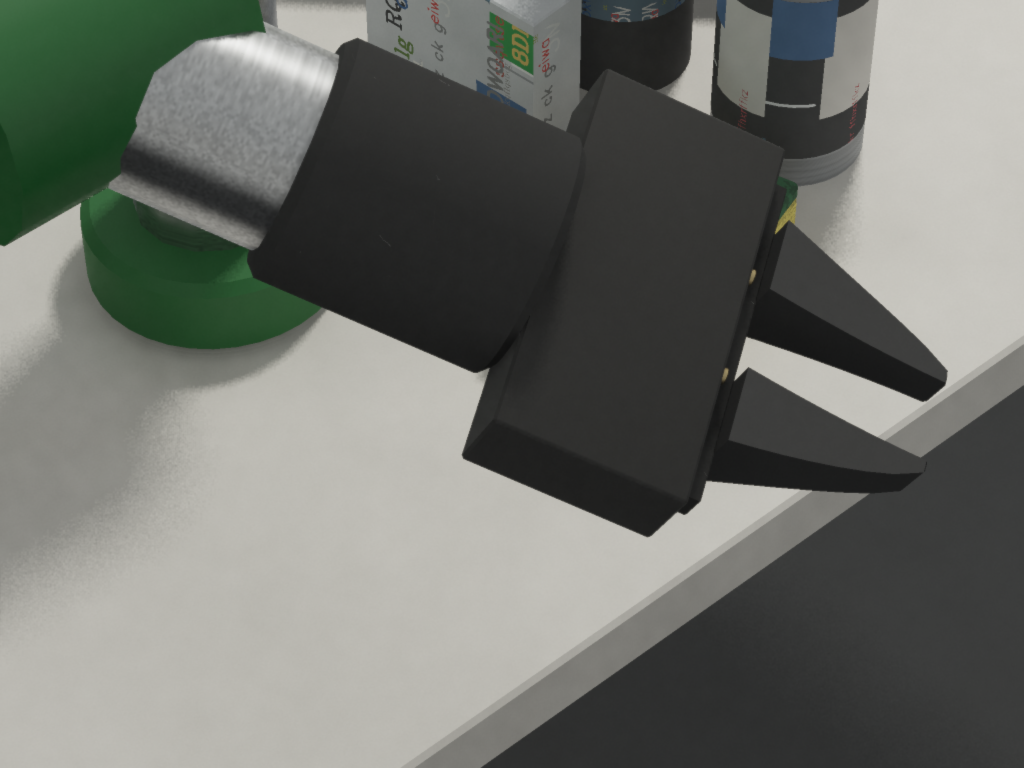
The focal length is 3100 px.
Taking pixel (500, 407) as the reference, pixel (501, 58) is farther away by fifteen inches.
Looking through the camera, pixel (589, 178) is about thirty-five inches away.
Pixel (418, 116) is at a depth of thirty-three inches.
Measured from the camera, pixel (650, 509) is thirty-four inches away.
